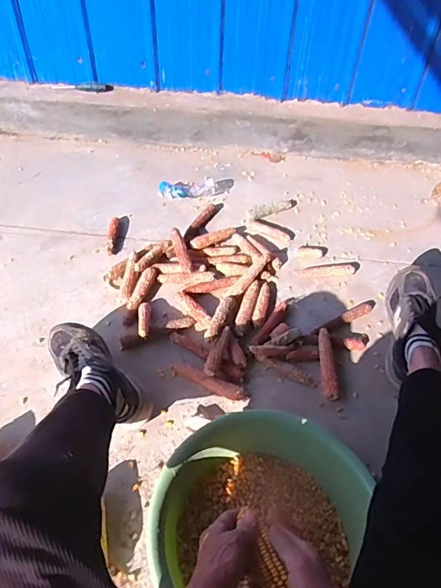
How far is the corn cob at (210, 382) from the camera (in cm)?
91.1
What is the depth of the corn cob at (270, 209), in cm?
134.1
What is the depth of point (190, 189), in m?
1.36
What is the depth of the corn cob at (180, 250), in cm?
114.9
